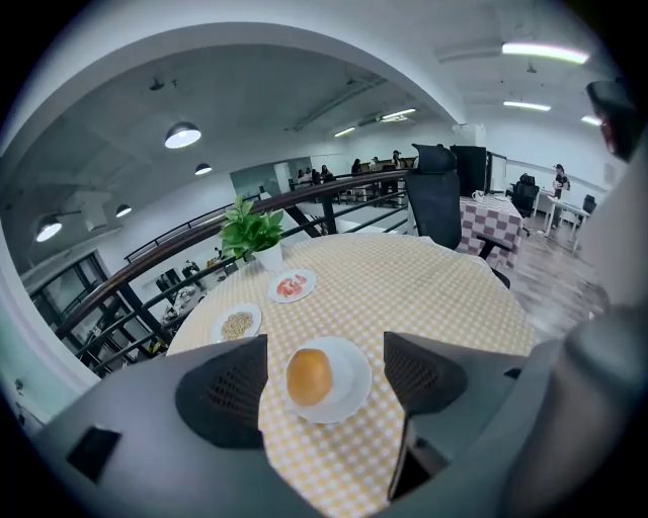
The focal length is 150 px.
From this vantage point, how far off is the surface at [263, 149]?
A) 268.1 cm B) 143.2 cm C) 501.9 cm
C

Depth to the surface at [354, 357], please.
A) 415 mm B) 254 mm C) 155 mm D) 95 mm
B

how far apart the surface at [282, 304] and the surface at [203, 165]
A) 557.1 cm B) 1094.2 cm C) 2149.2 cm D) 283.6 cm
A

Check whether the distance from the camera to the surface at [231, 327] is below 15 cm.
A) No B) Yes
A

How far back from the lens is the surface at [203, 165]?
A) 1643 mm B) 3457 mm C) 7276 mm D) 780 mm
B

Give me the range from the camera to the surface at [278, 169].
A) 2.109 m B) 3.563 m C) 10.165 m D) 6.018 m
D

